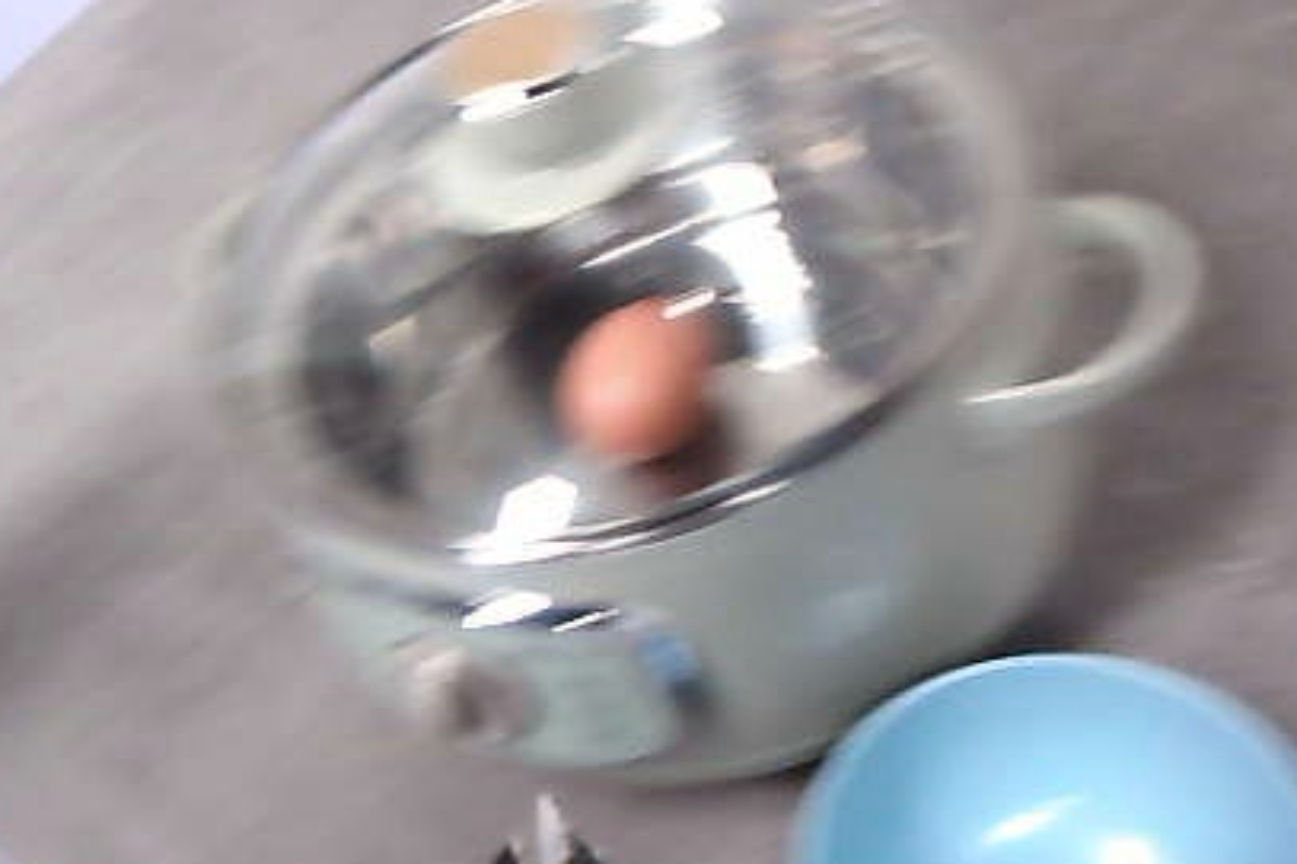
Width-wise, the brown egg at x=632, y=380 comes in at 4.6 cm.
